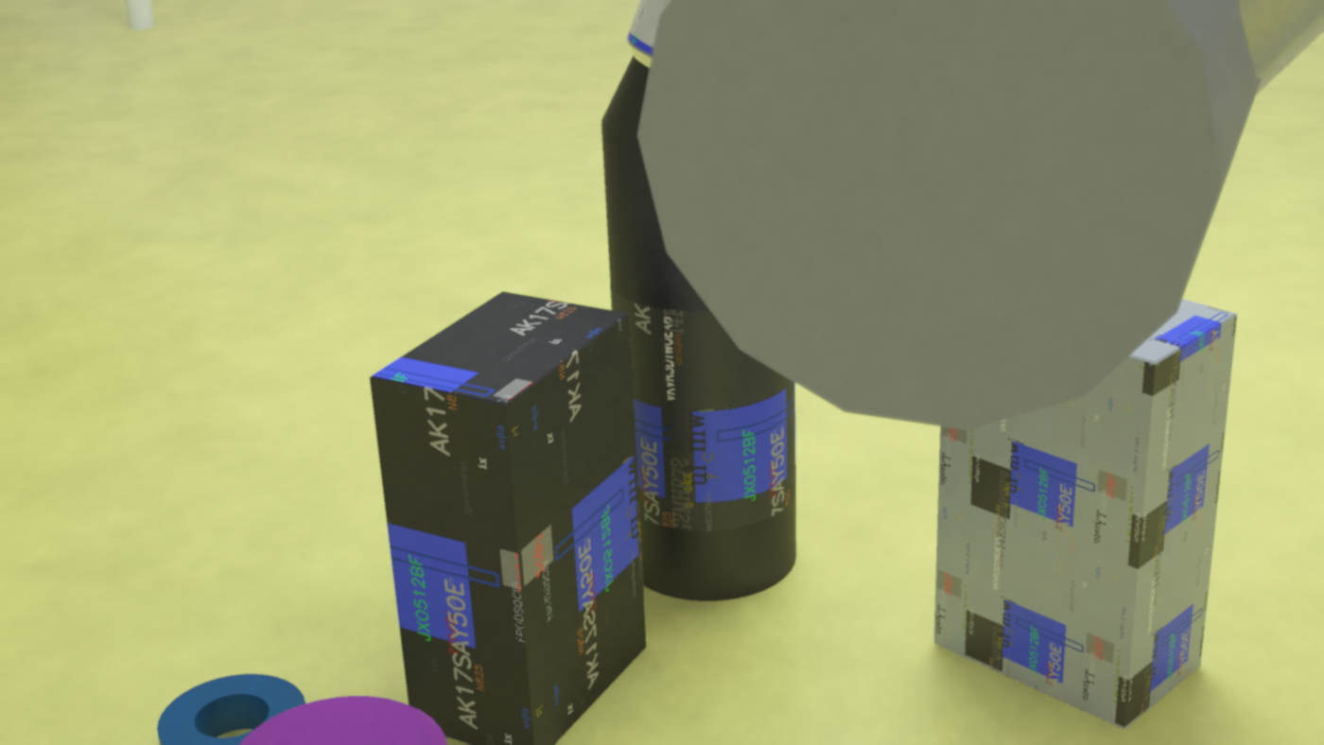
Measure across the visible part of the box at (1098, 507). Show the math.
Actual size ≈ 11.9 cm
Edges: (938, 491), (1215, 520)
Apparent size = √((1215 − 938)² + (520 − 491)²) = 279 px
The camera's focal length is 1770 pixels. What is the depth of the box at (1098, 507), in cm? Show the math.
Distance = focal length × actual size / apparent size = 1770 × 11.9 / 279 = 75.5 cm
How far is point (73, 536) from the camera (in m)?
0.957
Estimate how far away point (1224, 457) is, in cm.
98.7
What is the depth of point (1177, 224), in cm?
29.9
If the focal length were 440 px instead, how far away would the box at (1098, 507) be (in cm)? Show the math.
Distance = focal length × actual size / apparent size = 440 × 11.9 / 279 = 18.8 cm
